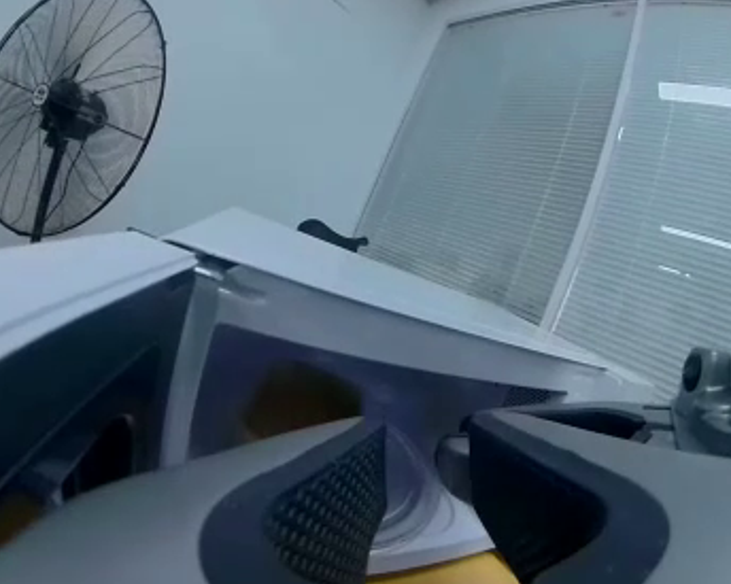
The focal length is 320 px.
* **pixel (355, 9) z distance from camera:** 141.5 cm.
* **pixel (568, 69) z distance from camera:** 91.9 cm.
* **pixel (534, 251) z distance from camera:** 94.6 cm.
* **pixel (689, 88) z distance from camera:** 57.3 cm.
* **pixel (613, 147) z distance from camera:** 76.5 cm.
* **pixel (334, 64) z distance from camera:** 145.9 cm.
